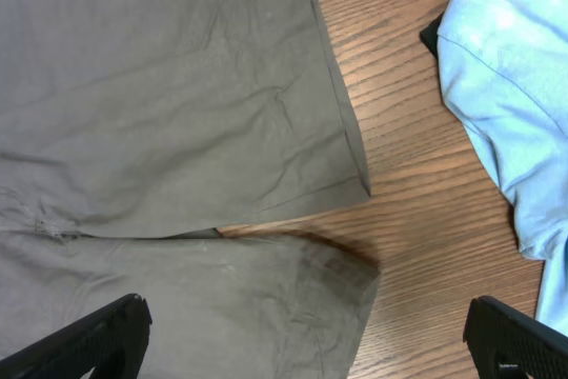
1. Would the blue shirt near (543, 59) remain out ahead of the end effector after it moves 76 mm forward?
yes
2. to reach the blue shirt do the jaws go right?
yes
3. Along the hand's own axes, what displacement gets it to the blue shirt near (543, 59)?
right 168 mm / up 54 mm / forward 188 mm
